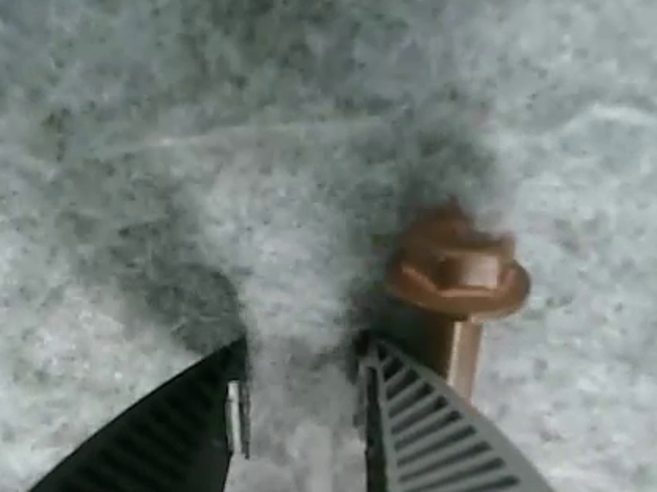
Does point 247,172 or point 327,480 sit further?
point 327,480

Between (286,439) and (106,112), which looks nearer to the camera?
(106,112)

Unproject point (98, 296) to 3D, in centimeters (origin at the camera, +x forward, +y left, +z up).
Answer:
(11.5, 3.8, -0.8)

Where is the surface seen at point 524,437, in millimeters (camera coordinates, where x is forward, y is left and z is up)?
(132, -36, -35)

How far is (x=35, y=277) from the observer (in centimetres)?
11.2

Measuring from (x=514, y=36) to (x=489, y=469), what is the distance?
0.060 m

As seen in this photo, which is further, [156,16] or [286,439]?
[286,439]

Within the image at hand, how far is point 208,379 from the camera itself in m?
0.111

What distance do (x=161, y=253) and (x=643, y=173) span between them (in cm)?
7.7

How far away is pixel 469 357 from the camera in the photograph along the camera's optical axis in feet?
0.386

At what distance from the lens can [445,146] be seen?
0.110m

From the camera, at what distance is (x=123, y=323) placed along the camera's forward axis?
117mm

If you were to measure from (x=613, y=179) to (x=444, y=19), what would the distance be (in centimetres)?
3.7

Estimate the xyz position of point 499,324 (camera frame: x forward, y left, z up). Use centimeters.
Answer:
(12.3, -2.9, -1.3)

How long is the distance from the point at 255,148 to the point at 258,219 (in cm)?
1.1

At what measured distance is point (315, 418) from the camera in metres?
0.127

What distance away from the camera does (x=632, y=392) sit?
13.0 cm

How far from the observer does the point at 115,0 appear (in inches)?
3.86

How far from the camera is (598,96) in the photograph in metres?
0.109

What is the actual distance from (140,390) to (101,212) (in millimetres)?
33
